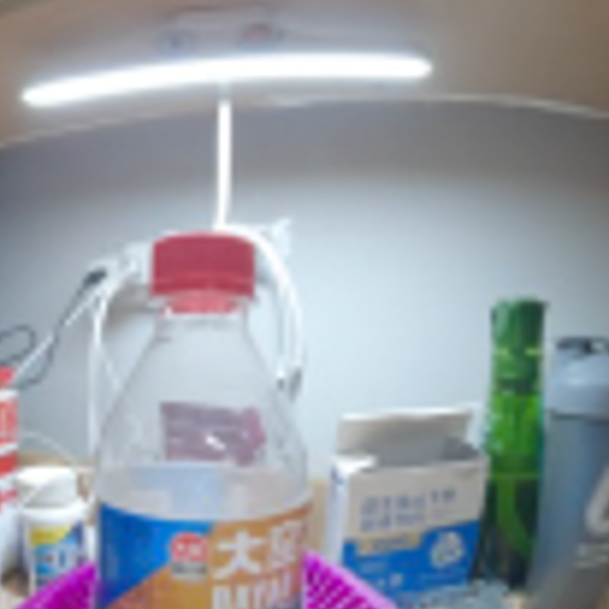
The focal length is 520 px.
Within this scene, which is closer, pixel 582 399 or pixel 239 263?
pixel 239 263

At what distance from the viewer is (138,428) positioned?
10.7 cm

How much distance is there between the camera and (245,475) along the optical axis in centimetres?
10.4

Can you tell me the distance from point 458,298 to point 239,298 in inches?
21.70

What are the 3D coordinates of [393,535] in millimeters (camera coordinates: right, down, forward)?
(74, 172, 364)

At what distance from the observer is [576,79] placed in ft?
1.37

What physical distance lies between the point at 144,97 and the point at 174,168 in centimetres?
17.3

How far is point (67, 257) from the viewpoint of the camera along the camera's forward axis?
0.64 meters

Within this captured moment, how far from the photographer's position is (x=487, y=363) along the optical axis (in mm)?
631

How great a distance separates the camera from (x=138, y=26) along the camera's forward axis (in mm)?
336

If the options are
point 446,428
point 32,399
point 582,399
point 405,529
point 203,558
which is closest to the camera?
point 203,558

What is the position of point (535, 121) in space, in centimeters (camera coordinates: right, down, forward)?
(33.0, -25.4, 63.0)

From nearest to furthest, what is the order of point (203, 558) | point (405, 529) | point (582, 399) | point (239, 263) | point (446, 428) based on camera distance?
1. point (203, 558)
2. point (239, 263)
3. point (582, 399)
4. point (405, 529)
5. point (446, 428)

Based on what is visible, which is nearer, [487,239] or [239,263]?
[239,263]

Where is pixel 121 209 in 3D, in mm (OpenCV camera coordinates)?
(-236, -129, 644)

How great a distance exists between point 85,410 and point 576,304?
0.66m

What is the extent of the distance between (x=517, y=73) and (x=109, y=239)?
1.739ft

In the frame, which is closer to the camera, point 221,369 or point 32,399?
point 221,369

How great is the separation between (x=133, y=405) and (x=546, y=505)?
35.6 cm

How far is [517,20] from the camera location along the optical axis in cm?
33.1

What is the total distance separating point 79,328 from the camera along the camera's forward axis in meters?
0.62

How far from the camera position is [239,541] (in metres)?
0.10

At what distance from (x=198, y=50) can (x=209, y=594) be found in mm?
342
